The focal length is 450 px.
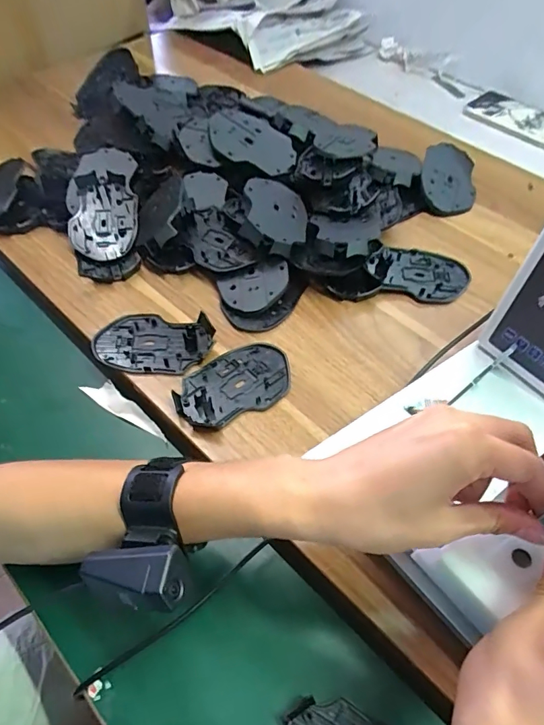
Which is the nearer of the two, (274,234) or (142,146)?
(274,234)

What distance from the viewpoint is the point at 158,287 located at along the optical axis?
20.03 inches

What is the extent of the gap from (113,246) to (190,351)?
172mm

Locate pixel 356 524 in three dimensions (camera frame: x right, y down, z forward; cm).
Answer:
(4.4, 8.6, 22.4)

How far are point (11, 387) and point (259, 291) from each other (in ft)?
0.877

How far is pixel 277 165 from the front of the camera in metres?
0.597

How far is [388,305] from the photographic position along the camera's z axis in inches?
20.07

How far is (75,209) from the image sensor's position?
0.549 m

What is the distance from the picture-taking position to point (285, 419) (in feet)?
1.315

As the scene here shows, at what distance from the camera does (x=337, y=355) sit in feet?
1.490

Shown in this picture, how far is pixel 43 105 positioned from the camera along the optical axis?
727 millimetres

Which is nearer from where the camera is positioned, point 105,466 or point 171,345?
point 105,466

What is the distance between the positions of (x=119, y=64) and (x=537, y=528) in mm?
799

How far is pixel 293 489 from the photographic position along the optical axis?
9.36 inches

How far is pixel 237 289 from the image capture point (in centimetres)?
49.2

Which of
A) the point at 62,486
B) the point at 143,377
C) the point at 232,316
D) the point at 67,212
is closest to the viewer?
the point at 62,486

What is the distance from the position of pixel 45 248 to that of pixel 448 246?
1.508ft

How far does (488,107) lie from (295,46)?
346 millimetres

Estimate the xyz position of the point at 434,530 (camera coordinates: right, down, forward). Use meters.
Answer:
(0.086, 0.090, 0.227)

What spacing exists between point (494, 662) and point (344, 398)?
0.827 ft

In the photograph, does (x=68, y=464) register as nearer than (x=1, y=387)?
Yes

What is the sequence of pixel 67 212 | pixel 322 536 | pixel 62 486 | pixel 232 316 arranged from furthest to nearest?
pixel 67 212, pixel 232 316, pixel 62 486, pixel 322 536

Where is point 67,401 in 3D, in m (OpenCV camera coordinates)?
(-0.202, 0.042, 0.436)
